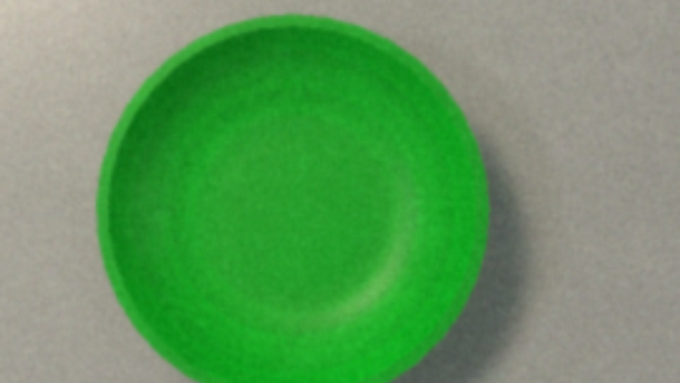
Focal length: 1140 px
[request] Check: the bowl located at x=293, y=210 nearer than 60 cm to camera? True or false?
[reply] true
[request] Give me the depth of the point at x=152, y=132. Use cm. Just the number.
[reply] 28.6
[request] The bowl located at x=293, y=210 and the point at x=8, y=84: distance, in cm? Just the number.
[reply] 8.6
